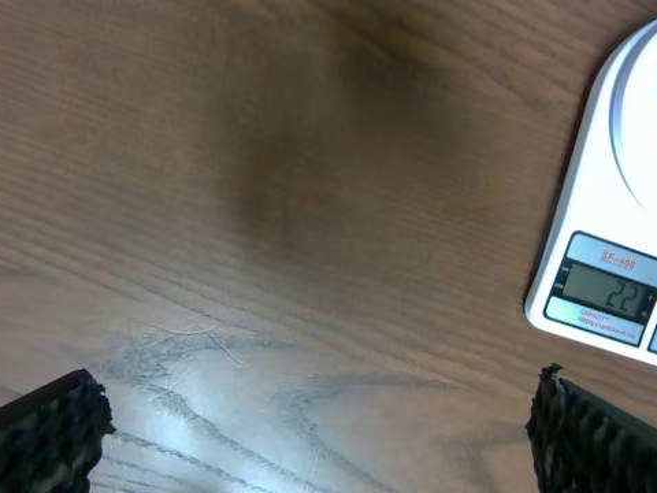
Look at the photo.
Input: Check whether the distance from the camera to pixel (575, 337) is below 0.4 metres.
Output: yes
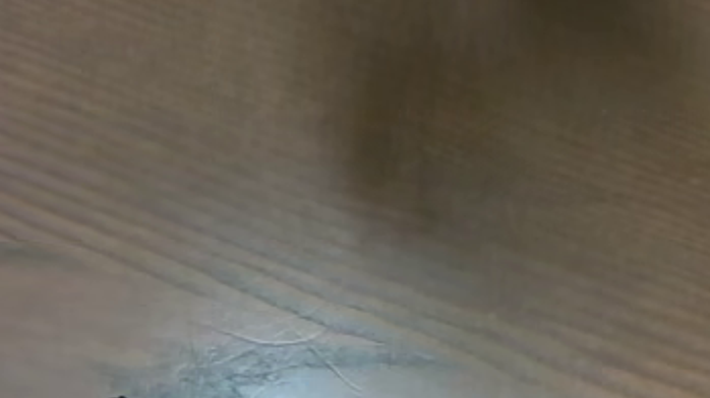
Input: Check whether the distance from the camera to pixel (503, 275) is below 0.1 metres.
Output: no
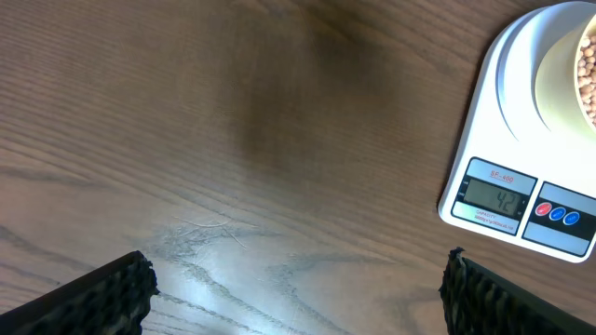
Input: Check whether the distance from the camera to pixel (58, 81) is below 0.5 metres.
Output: yes
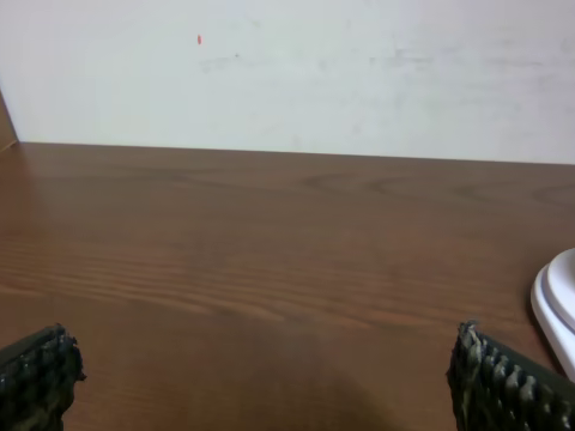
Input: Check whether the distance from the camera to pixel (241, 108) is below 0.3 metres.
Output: no
